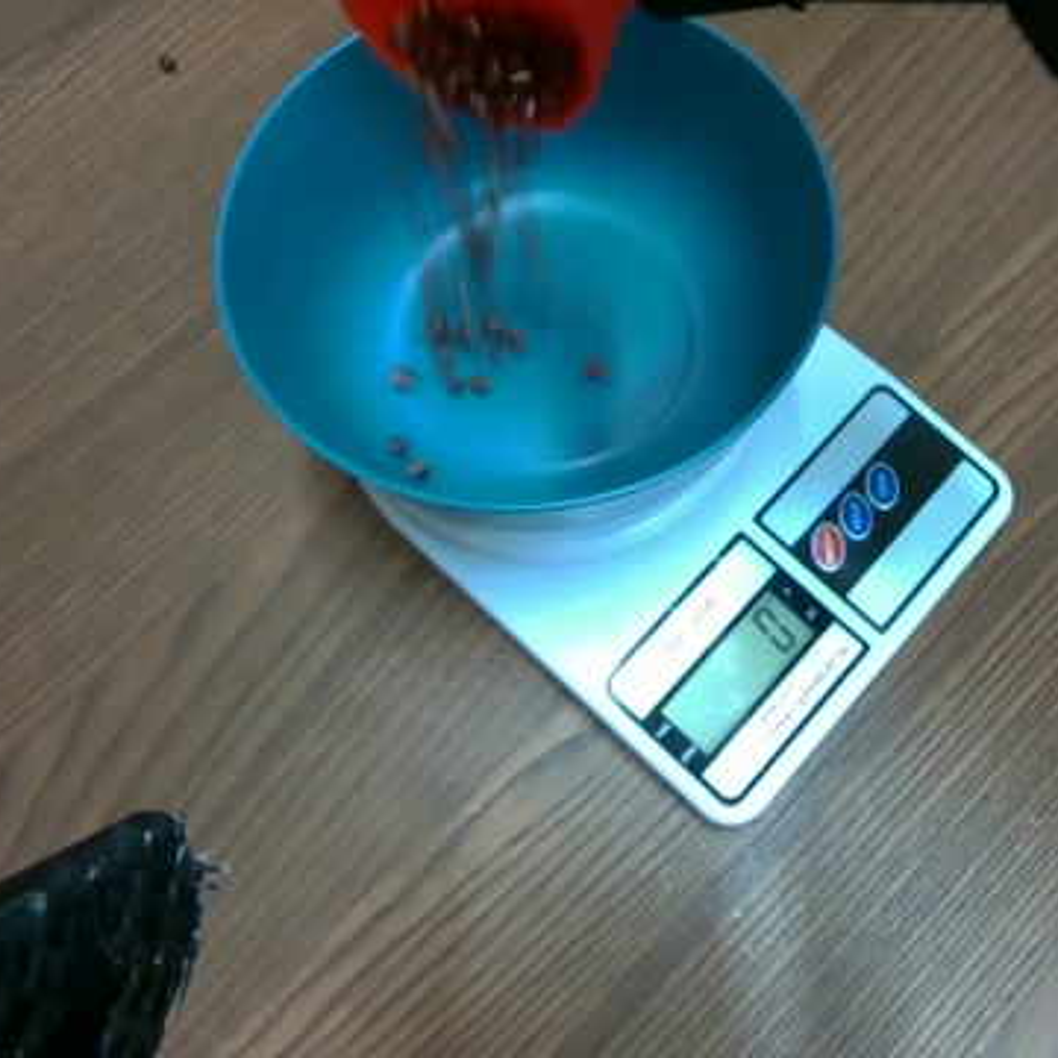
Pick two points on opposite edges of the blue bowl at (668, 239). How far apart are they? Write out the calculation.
Physical span ≈ 16.4 cm
Opposite edges: (218, 293), (836, 242)
Span in pixels = √((836 − 218)² + (293 − 242)²) = 620 px
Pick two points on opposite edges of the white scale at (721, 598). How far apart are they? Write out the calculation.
Physical span ≈ 15.2 cm
Opposite edges: (547, 669), (848, 343)
Span in pixels = √((848 − 547)² + (669 − 343)²) = 444 px
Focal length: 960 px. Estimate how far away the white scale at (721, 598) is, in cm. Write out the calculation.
Distance from the camera = focal length × physical span ÷ span in pixels = 960 × 15.2 ÷ 444 = 32.9 cm
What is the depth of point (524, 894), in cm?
29.6
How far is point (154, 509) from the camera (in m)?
0.34
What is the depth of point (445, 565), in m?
0.31
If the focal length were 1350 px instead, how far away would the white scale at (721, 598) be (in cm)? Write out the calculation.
Distance from the camera = focal length × physical span ÷ span in pixels = 1350 × 15.2 ÷ 444 = 46.2 cm
